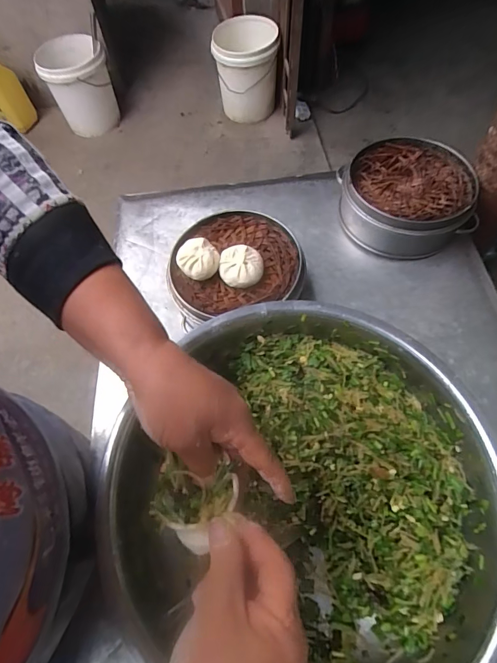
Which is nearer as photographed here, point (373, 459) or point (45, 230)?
point (45, 230)

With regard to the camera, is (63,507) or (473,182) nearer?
(63,507)

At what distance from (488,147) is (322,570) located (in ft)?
1.93

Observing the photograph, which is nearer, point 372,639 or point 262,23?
point 372,639

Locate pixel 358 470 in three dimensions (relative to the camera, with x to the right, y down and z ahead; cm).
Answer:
(11.3, 14.2, 43.3)

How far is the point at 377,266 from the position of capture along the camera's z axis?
0.62 meters

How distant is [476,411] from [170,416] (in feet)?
1.06

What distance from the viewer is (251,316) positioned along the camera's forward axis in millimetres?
485

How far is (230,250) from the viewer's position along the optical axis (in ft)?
1.76

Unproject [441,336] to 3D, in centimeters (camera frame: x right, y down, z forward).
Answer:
(26.7, 0.4, 56.7)

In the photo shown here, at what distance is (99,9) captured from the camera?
4.917ft

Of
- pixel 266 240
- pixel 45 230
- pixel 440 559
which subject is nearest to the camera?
pixel 45 230

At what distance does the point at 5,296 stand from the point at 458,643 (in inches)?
65.58

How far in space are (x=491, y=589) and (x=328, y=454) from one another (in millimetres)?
178

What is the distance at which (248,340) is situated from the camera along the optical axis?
20.11 inches

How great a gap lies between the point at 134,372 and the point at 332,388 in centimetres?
26.4

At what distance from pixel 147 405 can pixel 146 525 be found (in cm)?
24.4

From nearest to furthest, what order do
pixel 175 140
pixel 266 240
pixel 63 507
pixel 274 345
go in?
1. pixel 63 507
2. pixel 274 345
3. pixel 266 240
4. pixel 175 140

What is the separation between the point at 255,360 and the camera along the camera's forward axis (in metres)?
0.51

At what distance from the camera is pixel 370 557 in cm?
43.4

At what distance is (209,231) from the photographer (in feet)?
1.91

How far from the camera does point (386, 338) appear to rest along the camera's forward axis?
46.7cm

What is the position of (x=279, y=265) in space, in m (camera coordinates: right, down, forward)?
(0.041, -0.095, 0.557)
